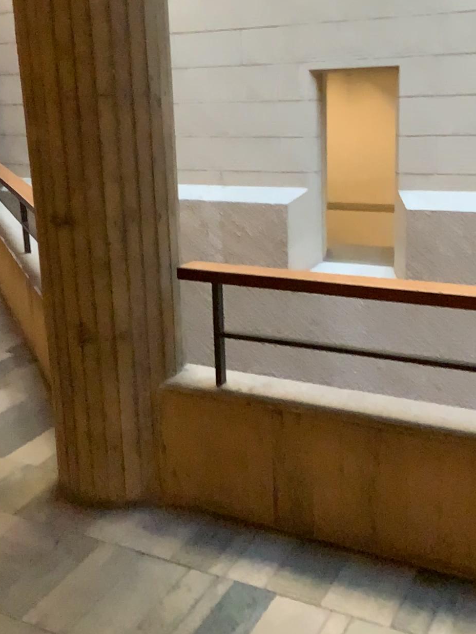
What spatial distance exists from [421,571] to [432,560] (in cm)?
5

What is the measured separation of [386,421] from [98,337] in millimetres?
1051

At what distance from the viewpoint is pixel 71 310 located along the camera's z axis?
2968 mm

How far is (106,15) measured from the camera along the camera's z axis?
261 centimetres

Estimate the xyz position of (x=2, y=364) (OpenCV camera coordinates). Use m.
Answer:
(-1.31, 0.26, 4.54)

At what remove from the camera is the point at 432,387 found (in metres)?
2.68

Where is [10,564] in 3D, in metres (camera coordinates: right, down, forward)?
(-0.77, 0.83, 2.80)

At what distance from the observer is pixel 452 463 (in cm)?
261

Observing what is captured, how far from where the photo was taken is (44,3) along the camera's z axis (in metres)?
2.61

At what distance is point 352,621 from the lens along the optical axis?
8.20 ft

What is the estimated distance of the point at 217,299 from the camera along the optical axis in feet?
9.82

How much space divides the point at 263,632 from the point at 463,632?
0.57 meters

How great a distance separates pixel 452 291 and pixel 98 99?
4.27ft

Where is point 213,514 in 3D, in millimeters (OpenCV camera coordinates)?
(-91, 726, 3080)

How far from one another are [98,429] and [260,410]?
620 mm

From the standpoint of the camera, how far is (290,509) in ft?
9.61

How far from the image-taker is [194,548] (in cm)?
288

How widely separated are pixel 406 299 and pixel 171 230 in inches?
37.8
